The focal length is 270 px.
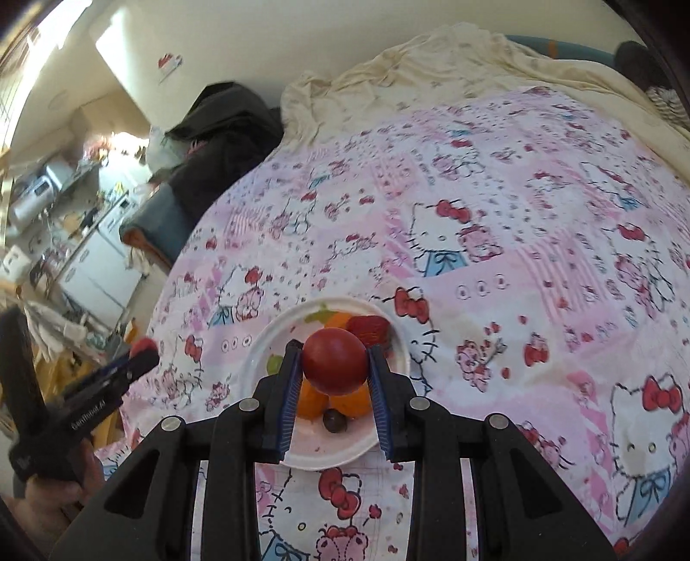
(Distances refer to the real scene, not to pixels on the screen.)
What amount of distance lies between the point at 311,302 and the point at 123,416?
0.41 m

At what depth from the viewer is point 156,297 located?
1.82 meters

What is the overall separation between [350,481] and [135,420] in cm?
36.9

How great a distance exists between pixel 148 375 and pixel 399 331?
16.98 inches

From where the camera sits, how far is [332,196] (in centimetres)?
48.7

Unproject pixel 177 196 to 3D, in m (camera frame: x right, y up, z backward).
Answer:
(-0.411, 0.236, -0.580)

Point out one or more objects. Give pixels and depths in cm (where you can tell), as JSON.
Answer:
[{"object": "green grape", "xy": [274, 364]}, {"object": "dark grape", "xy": [334, 421], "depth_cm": 23.2}]

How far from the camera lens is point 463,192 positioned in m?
0.34

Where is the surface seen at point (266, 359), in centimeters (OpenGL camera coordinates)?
(-8.5, -9.0, -31.8)

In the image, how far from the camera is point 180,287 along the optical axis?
18.10 inches

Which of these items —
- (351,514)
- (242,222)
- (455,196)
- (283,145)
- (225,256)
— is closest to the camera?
(351,514)

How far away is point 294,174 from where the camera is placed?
2.160ft

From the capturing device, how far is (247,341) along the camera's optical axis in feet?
1.12

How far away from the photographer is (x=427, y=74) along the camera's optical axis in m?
0.82

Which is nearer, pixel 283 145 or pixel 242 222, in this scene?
pixel 242 222

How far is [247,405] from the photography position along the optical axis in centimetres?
7.5

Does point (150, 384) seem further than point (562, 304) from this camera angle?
Yes

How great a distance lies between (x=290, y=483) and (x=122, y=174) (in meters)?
3.30
